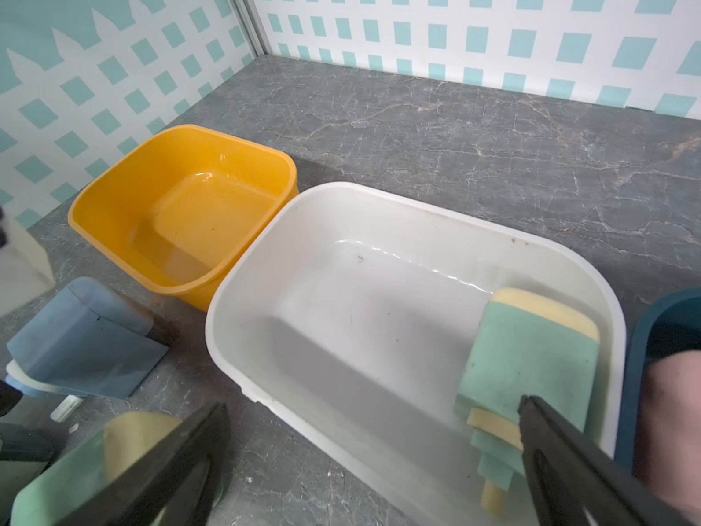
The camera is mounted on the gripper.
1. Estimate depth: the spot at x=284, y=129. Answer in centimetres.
44.7
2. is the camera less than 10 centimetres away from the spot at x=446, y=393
No.
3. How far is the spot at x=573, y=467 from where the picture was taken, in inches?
2.8
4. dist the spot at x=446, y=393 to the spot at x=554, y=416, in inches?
5.3
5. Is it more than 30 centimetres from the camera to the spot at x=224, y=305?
No.
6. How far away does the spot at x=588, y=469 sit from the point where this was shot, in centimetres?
6.6
